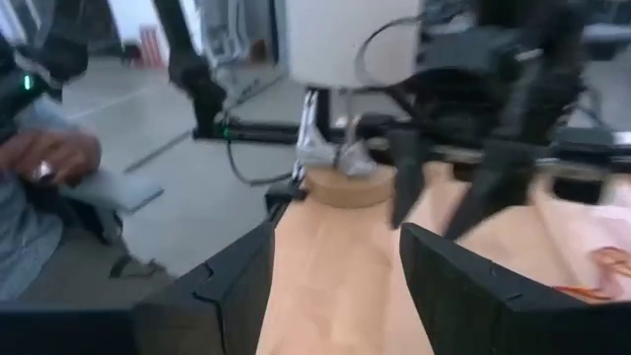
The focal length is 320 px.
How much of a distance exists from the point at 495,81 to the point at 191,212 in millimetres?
1853

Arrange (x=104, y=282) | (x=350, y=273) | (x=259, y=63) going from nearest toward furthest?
(x=350, y=273) → (x=104, y=282) → (x=259, y=63)

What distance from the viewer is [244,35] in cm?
367.8

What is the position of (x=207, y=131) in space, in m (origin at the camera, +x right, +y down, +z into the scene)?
(-0.222, -0.101, 0.673)

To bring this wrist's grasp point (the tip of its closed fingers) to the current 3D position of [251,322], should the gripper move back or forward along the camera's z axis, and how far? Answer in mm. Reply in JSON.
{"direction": "back", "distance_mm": 31}

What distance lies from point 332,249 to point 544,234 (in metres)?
0.258

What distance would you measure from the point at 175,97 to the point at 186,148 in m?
1.525

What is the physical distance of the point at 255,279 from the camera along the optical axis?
0.259ft

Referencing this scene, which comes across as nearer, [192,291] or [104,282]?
[192,291]

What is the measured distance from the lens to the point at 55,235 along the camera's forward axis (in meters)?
0.637

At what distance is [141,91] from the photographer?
4079 mm

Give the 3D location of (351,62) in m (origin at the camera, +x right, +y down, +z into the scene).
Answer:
(0.042, -0.128, 0.351)

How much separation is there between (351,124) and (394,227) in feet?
0.827

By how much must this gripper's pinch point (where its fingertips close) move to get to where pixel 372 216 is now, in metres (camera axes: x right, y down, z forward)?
(0.069, 0.031, 0.320)

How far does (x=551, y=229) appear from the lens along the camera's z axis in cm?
39.0

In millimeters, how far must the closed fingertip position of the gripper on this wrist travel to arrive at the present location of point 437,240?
31

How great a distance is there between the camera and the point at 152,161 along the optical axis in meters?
2.447

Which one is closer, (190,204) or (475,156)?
(475,156)

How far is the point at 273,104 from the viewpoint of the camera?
3.241m

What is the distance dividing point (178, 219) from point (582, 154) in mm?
1854

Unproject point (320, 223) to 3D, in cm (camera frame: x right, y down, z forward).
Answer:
(1.0, 5.8, 42.3)

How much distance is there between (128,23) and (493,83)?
215.64 inches

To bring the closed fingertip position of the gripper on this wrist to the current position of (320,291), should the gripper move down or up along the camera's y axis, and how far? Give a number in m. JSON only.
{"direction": "down", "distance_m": 0.096}

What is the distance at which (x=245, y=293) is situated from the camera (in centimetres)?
7.1

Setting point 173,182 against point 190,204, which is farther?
point 173,182

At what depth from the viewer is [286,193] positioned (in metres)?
0.477

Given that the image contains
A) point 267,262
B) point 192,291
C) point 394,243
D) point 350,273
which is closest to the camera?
point 192,291
